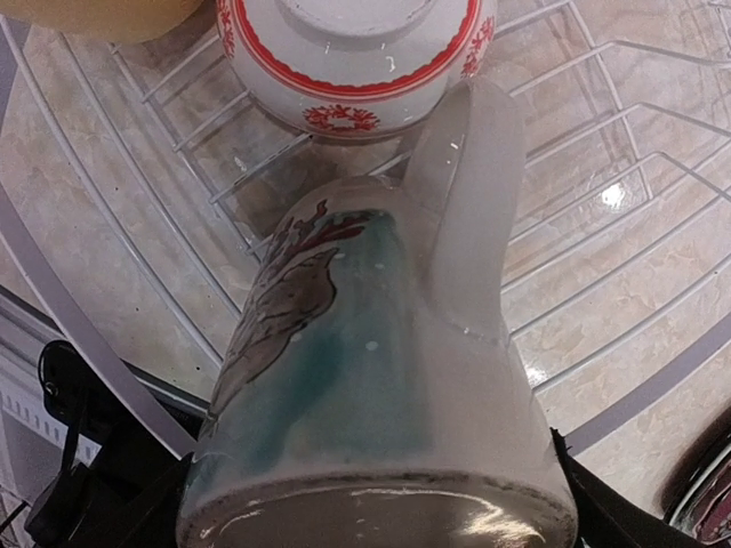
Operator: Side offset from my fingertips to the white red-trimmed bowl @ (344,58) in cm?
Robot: left: 0.7cm
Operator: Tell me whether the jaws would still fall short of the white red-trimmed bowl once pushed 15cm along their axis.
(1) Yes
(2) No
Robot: 2
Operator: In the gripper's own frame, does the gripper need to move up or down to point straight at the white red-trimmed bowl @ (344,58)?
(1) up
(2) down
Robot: 1
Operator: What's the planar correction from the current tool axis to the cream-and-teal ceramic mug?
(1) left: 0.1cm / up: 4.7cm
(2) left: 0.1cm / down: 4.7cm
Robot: 1
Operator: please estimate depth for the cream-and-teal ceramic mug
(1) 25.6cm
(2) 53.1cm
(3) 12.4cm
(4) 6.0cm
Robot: 4
